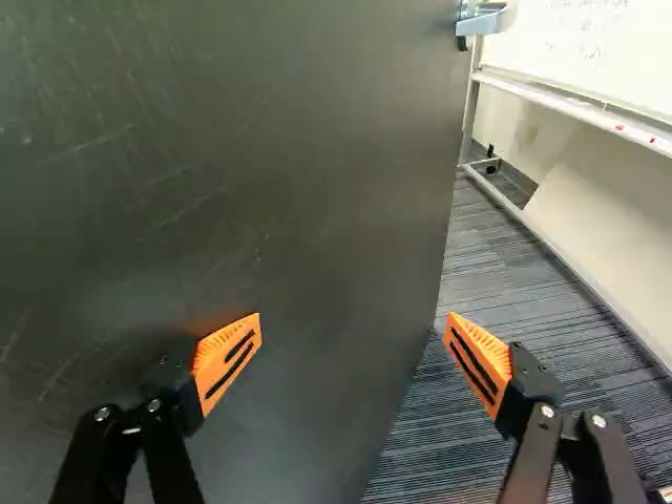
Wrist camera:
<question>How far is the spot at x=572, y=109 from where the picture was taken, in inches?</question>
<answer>34.4 in</answer>
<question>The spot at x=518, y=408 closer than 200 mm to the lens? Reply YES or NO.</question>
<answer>YES</answer>
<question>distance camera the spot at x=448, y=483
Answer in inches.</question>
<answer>29.4 in</answer>
